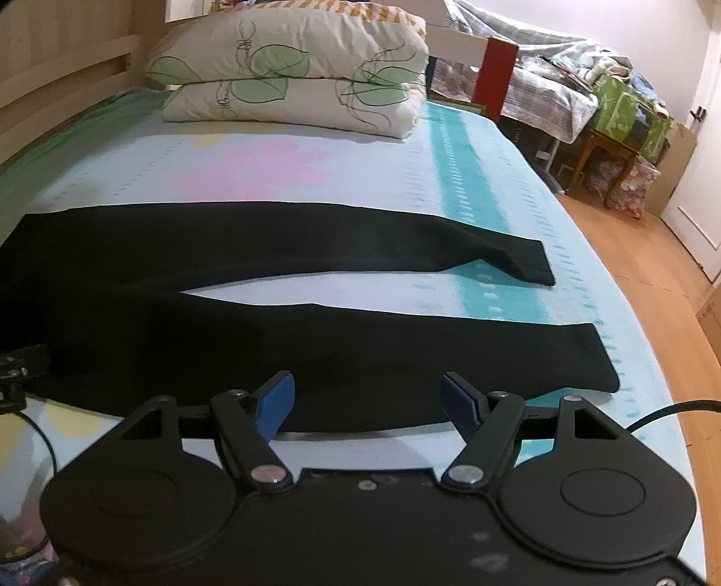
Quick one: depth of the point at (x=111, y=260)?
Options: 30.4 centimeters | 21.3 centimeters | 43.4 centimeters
30.4 centimeters
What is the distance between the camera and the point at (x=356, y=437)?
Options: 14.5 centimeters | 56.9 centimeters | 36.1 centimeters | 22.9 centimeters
22.9 centimeters
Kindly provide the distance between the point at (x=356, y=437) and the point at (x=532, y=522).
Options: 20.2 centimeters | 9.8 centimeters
20.2 centimeters
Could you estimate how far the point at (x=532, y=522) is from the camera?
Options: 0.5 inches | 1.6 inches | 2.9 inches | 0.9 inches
1.6 inches
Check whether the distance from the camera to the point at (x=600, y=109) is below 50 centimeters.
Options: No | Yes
No
